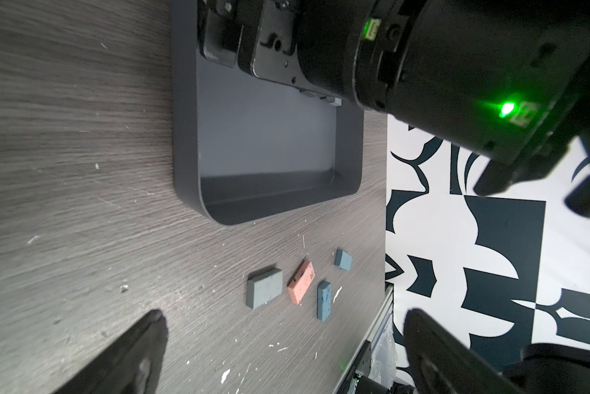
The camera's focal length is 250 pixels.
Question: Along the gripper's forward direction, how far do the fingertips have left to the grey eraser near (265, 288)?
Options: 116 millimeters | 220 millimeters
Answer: 116 millimeters

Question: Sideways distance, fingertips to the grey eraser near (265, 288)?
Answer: Left 15 millimeters

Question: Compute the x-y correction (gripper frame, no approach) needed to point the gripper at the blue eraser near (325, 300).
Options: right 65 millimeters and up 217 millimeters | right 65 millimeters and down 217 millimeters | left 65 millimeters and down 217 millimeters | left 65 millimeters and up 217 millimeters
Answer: right 65 millimeters and down 217 millimeters

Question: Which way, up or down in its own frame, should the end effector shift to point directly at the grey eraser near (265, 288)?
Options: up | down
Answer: down

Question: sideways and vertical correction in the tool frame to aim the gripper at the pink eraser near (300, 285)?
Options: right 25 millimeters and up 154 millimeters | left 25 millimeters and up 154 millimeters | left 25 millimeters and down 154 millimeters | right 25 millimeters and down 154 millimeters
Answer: right 25 millimeters and down 154 millimeters

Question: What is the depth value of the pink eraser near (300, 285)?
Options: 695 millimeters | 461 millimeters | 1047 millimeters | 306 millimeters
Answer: 306 millimeters

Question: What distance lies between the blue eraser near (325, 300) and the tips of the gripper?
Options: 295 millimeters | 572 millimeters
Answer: 295 millimeters

